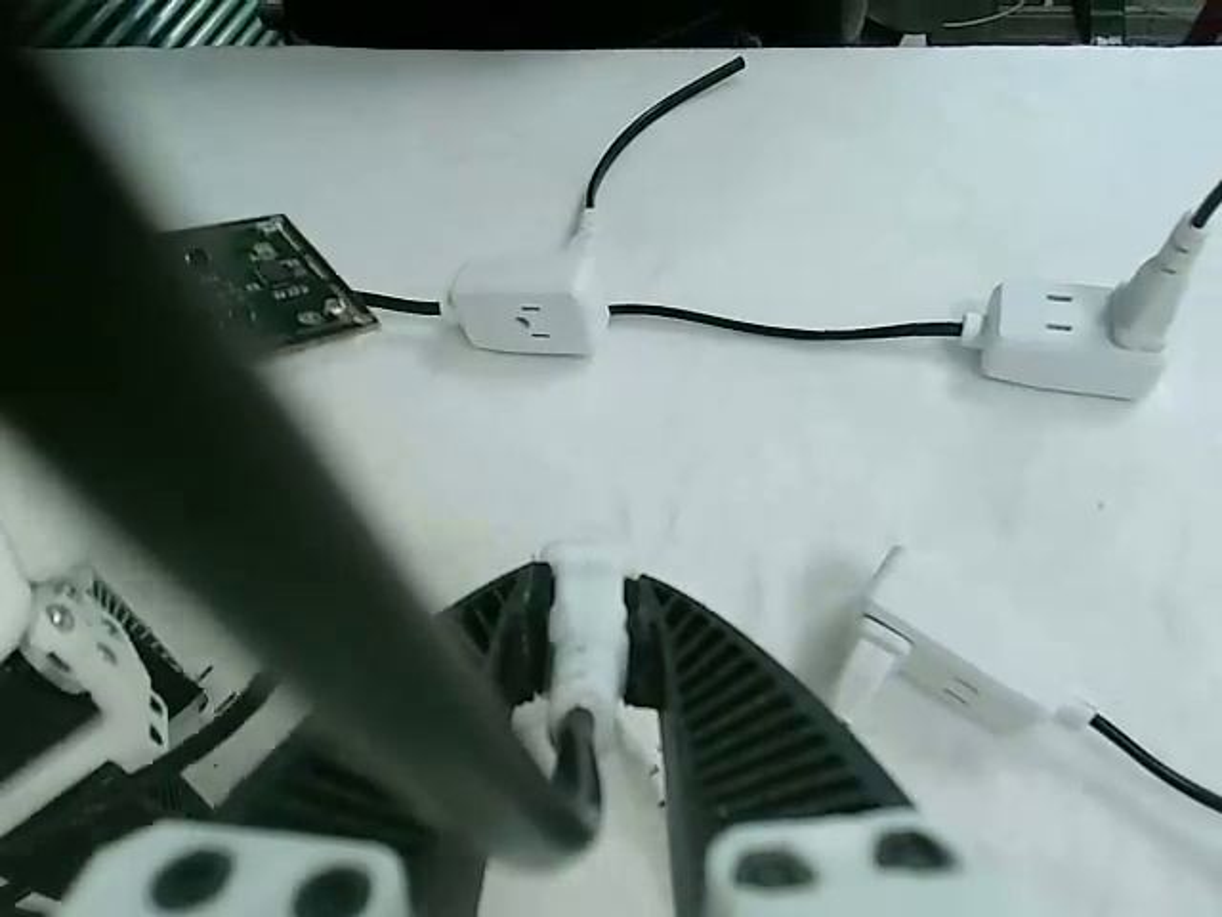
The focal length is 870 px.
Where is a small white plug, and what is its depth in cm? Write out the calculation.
Pixel: (531, 304)
Edge pixels: (449, 303), (596, 281)
Apparent size = √((596 - 449)² + (303 - 281)²) = 149 px
True size ≈ 5.1 cm
Distance from the camera = focal length · true size / apparent size = 870 · 5.1 / 149 = 29.8 cm
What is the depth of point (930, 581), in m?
0.23
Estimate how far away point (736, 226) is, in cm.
32.2
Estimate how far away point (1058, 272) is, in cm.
28.9
